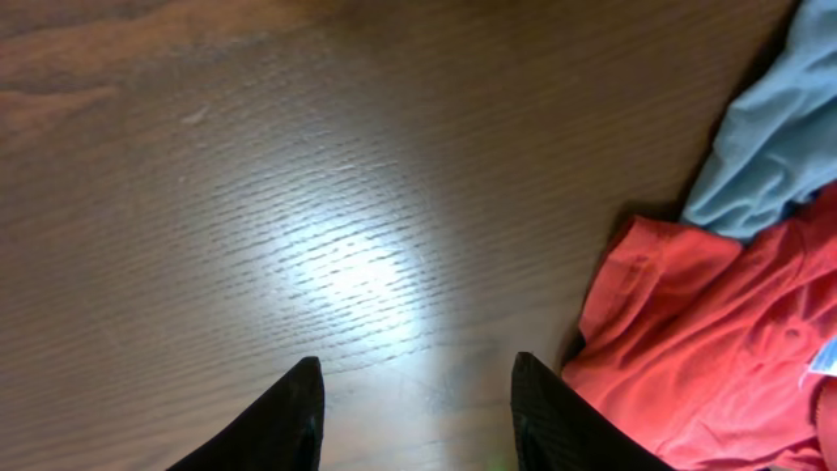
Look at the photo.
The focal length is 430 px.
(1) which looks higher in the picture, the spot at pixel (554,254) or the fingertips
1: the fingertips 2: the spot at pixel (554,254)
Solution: 2
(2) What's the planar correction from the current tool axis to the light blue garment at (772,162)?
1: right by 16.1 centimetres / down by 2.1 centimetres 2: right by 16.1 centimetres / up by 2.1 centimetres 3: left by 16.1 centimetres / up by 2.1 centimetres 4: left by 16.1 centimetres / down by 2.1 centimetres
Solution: 2
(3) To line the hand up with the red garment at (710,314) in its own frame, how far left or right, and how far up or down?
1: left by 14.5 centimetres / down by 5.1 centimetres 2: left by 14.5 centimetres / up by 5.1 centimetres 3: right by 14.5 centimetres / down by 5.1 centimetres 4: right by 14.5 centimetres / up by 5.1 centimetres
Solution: 3
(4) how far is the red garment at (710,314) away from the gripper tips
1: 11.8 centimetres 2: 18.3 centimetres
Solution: 2
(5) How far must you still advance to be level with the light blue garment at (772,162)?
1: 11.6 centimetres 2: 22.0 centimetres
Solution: 1
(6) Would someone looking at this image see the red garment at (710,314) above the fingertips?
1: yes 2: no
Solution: 1
